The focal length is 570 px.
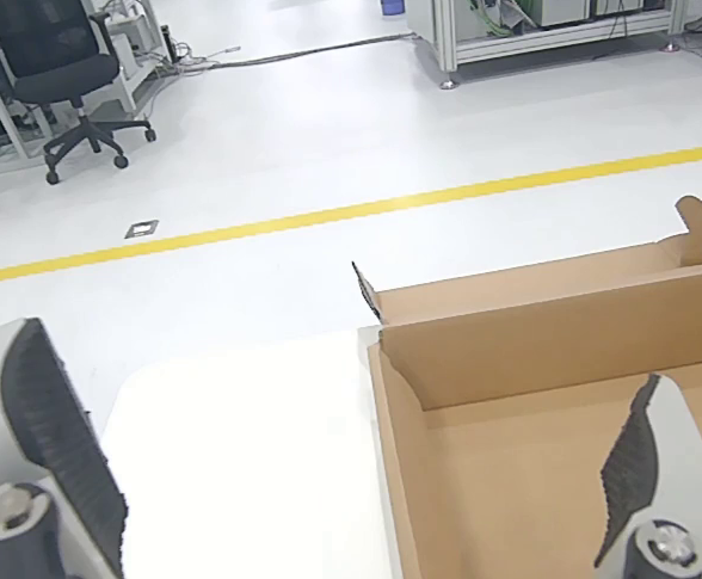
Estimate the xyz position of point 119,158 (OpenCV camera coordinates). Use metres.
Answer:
(-1.141, -0.648, 2.854)

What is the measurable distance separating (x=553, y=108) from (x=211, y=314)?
175.6cm

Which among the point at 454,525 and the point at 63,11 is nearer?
the point at 454,525

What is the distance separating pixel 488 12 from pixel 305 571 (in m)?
3.09

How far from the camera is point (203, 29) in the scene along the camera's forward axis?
4594 mm

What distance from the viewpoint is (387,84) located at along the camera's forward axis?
3130 millimetres

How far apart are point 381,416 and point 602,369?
17.9cm

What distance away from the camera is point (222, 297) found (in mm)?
1821

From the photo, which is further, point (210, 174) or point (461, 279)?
point (210, 174)

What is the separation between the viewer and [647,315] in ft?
1.26

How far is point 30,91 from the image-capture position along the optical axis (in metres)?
2.72

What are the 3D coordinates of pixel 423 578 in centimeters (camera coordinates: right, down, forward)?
(3.0, 12.1, 22.8)

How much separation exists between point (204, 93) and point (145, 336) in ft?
7.50

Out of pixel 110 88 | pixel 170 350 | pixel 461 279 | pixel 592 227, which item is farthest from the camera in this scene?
pixel 110 88

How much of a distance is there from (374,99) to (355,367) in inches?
107.11

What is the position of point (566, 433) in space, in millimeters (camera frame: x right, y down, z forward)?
(139, 93, 362)

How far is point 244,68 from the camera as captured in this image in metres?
3.85

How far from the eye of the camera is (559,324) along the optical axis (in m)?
0.39

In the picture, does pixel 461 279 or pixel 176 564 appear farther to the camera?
pixel 461 279

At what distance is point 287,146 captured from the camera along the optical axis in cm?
271.8

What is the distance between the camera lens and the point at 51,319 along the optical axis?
188.3 cm

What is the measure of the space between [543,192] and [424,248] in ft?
1.66

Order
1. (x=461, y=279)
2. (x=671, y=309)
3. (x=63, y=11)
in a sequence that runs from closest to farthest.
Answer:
(x=671, y=309), (x=461, y=279), (x=63, y=11)
